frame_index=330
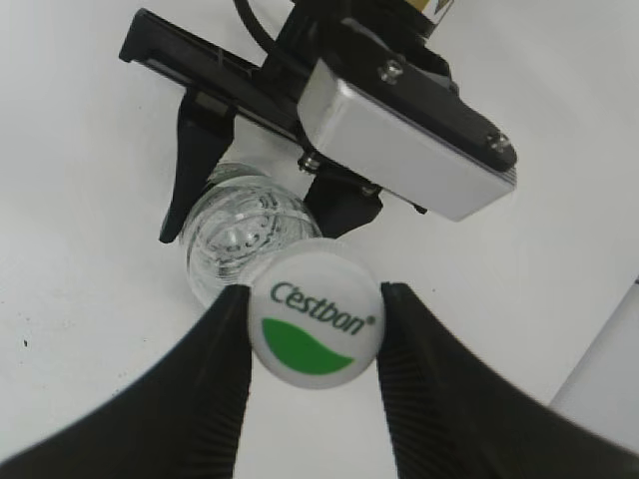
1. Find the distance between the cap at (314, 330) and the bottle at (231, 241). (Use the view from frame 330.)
12.2 cm
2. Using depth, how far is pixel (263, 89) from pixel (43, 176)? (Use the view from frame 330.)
15.2 cm
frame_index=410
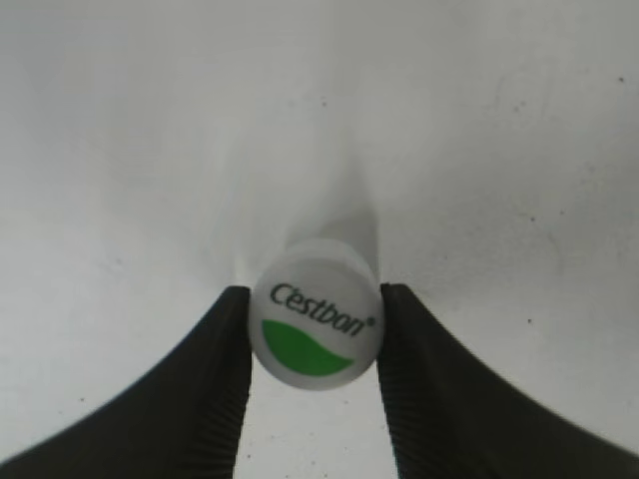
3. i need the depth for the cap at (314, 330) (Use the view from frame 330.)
10.1 cm
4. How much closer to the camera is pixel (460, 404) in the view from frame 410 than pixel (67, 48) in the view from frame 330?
19.9 cm
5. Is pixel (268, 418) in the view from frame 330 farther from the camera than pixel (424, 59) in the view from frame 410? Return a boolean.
true
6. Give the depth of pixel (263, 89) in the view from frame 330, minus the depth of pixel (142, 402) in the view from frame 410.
13.5 cm
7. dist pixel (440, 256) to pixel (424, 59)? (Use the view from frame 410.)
4.9 cm
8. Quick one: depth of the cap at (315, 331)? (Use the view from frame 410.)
9.8 cm
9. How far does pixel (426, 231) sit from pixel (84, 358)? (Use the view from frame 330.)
25.0 cm
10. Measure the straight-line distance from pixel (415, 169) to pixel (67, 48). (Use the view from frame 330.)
22.1 cm
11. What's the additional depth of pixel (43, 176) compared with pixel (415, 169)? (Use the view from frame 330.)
12.6 cm
